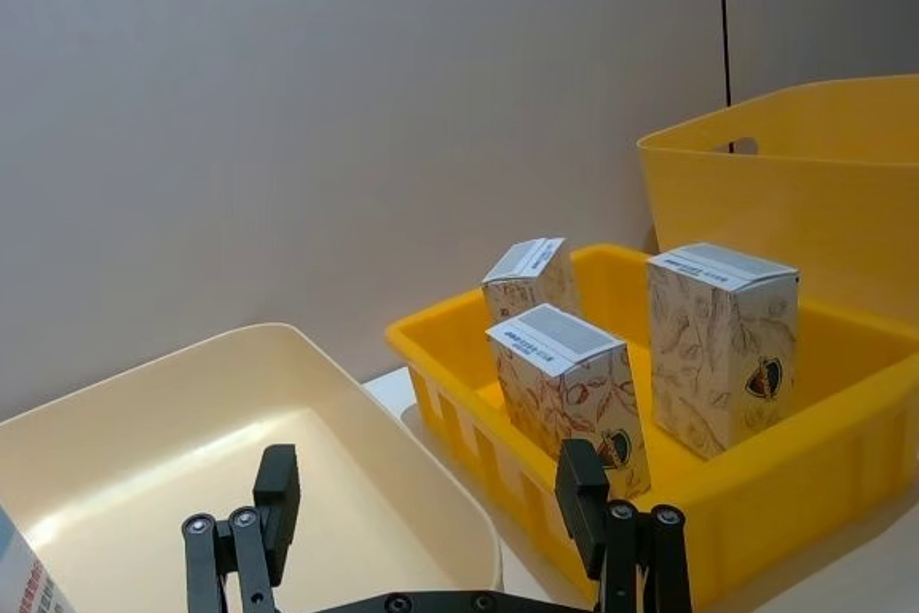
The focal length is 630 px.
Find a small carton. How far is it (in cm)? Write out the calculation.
Position in the image: (721, 305)
Edges: (651, 352), (794, 347)
Size in the image = √((794 − 651)² + (352 − 347)²) = 143 px
Physical size ≈ 6.8 cm
Depth = focal length × physical size ÷ size in the image = 630 × 6.8 ÷ 143 = 30.0 cm
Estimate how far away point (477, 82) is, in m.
0.471
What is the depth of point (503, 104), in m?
0.484
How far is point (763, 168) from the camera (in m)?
0.389
